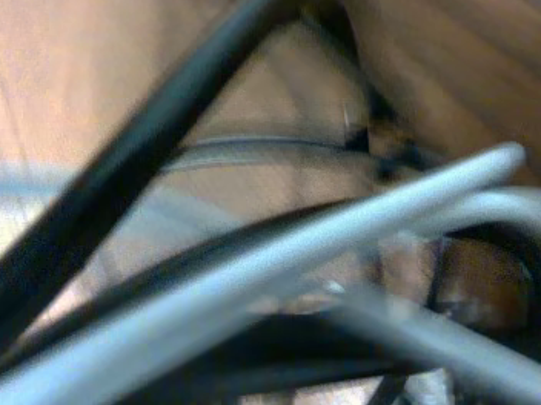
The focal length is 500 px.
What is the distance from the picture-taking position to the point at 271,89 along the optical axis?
15.5 centimetres

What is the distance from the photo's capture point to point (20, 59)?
441 mm

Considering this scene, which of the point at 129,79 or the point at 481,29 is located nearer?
the point at 481,29

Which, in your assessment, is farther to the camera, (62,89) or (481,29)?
(62,89)

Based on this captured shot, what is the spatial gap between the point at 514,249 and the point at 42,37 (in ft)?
1.256

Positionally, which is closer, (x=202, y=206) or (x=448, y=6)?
(x=448, y=6)

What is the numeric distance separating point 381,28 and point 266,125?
0.053 metres

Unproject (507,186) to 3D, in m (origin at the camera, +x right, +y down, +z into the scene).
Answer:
(0.044, -0.003, 0.088)

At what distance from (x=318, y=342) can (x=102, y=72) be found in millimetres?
245

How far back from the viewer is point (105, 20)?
27.6cm

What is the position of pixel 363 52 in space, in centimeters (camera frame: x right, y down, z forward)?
(2.4, -3.8, 12.3)

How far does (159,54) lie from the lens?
0.728 ft

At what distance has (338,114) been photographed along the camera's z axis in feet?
0.439

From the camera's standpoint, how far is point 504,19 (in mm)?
92

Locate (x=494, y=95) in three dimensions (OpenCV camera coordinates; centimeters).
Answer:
(4.5, -2.1, 9.4)

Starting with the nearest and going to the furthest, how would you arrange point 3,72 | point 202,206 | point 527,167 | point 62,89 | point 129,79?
point 527,167 < point 202,206 < point 129,79 < point 62,89 < point 3,72

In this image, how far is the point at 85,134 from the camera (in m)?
0.306

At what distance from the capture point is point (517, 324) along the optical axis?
3.46 inches

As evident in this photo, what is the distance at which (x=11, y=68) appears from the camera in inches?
18.47

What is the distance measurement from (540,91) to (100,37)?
25.0 cm

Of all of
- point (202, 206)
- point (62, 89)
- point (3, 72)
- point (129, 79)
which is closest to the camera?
point (202, 206)

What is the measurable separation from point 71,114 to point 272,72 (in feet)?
0.699

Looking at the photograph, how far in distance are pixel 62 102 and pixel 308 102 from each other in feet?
0.818
